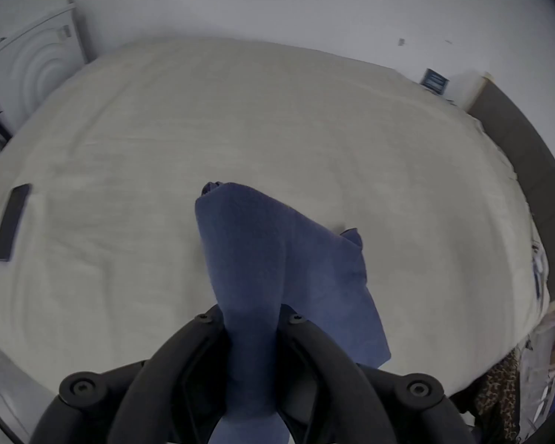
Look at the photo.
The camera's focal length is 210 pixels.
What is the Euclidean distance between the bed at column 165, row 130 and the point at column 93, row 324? about 32.4 cm
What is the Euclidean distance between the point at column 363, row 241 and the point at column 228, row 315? about 24.2 cm
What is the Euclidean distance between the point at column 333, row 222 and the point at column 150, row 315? about 25.9 cm
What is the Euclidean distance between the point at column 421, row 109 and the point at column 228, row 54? about 69.3 cm
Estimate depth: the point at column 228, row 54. about 52.5 cm
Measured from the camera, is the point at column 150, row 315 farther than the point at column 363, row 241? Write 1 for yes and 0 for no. 0
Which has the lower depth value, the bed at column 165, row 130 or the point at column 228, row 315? the point at column 228, row 315
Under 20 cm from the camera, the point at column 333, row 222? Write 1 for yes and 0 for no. 0
